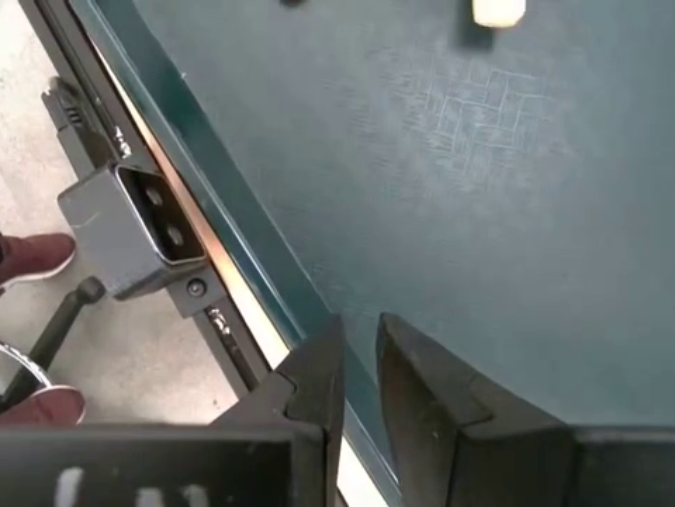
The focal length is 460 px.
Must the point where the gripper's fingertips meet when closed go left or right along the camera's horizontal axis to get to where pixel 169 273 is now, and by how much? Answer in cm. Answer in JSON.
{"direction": "left", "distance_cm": 6.2}

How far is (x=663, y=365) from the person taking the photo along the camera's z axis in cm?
20.7

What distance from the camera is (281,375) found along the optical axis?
7.1cm

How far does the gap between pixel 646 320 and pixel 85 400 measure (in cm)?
92.3

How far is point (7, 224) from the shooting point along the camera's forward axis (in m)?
0.94

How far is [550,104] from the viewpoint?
20.2 cm

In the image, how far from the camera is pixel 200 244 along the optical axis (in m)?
0.18

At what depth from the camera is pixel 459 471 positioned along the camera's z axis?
0.06 meters

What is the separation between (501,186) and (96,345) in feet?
3.11

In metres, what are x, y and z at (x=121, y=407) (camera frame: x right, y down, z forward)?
(-0.457, 0.325, 0.929)

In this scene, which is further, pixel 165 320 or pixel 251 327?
pixel 165 320

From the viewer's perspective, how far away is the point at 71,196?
14.6 centimetres

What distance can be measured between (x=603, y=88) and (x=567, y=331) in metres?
0.11

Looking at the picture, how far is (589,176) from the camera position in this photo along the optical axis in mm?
205

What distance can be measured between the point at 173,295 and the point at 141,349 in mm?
828

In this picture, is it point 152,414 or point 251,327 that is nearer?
point 251,327

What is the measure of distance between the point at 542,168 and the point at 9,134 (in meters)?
1.10

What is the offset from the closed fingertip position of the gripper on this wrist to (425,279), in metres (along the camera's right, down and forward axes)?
(0.034, -0.007, 0.093)

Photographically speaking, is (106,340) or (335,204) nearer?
(335,204)

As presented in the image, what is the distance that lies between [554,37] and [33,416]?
88.2cm

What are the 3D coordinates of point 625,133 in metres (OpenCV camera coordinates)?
(0.126, -0.053, 0.205)

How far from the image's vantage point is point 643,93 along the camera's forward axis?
20.4cm

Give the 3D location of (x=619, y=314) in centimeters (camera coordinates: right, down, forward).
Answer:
(12.5, 2.7, 20.8)

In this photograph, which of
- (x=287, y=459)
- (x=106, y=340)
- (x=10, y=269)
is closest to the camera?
(x=287, y=459)

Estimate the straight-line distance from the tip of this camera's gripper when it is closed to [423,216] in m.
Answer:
0.10

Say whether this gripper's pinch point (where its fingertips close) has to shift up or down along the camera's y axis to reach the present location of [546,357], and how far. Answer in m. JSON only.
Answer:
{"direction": "down", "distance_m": 0.027}

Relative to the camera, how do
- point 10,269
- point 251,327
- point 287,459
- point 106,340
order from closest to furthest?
point 287,459 → point 251,327 → point 10,269 → point 106,340
